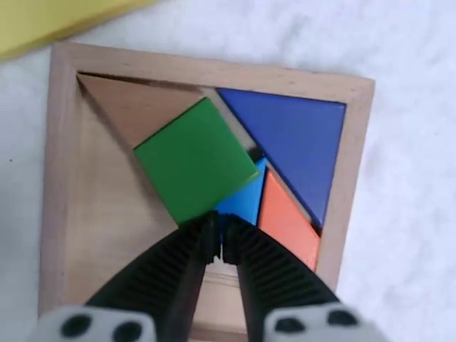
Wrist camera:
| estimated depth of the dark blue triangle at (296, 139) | 11.7 cm |
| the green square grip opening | 3.5 cm |
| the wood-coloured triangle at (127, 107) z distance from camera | 11.7 cm |
